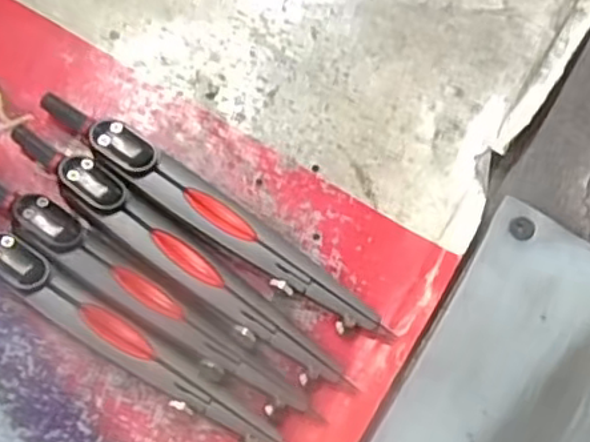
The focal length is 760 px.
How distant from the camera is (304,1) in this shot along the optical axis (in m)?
0.26

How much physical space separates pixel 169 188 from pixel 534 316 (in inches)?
4.66

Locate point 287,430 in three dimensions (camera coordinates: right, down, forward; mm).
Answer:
(-2, 62, 224)

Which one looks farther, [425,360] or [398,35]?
[398,35]

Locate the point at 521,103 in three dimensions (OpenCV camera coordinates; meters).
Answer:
(0.075, -0.039, 0.252)

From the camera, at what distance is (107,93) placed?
251mm

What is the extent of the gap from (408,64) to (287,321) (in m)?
0.10

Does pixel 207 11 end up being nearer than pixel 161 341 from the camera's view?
No

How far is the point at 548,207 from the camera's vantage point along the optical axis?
0.814ft

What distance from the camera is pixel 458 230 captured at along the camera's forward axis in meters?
0.24

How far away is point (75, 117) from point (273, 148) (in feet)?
0.21

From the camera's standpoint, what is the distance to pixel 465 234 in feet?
0.79

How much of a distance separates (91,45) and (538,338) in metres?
0.17

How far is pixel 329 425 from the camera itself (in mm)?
223

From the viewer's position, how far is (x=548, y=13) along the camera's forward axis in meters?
0.26

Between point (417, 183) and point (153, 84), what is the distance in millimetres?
94

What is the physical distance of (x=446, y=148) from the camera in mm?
250

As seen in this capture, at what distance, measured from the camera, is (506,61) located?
0.26 meters

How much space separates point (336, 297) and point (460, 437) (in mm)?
54

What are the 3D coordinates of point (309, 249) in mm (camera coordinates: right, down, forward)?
(5, 9, 241)
